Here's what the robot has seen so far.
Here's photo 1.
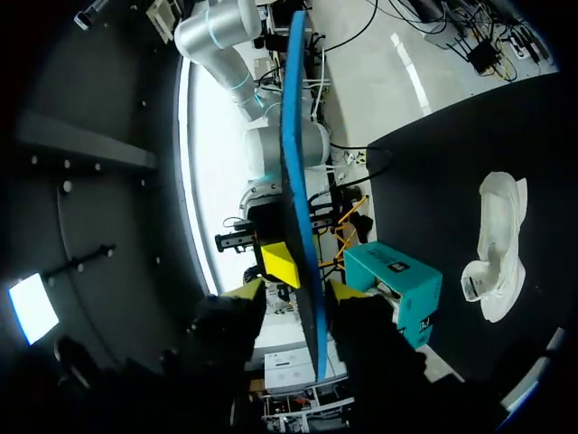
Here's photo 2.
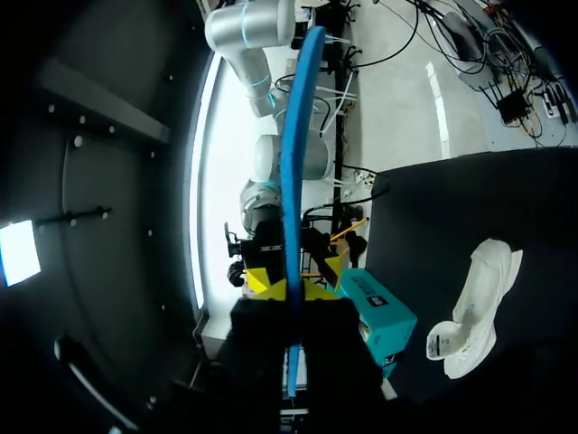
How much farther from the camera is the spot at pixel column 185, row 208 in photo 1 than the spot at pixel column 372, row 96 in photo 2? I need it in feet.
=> 2.3 feet
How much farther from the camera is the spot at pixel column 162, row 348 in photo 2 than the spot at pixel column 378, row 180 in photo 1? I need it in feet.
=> 4.6 feet
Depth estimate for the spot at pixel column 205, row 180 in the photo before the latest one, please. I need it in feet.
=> 9.9 feet
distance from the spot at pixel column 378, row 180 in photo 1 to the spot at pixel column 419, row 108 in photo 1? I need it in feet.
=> 3.3 feet
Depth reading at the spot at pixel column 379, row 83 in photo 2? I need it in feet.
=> 5.8 feet
